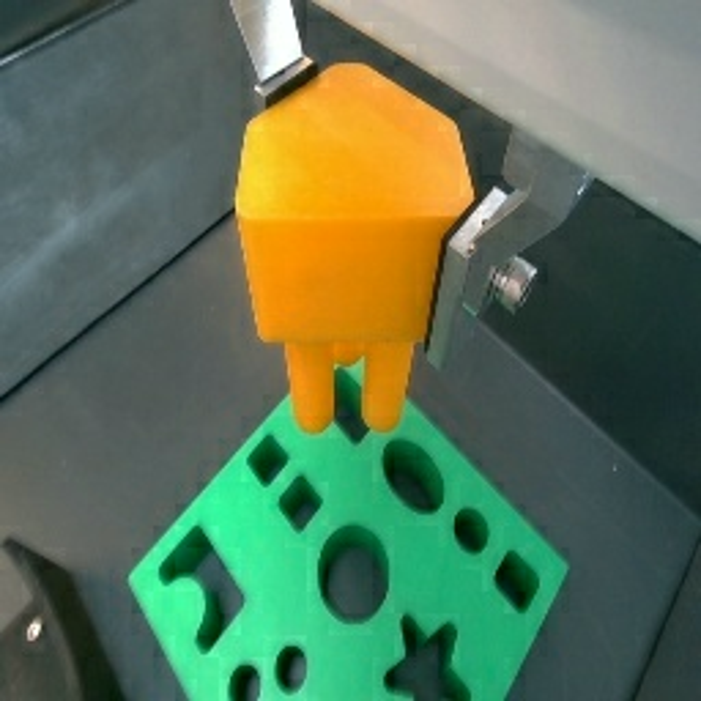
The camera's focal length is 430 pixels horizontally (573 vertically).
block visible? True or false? true
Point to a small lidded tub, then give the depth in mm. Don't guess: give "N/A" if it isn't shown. N/A
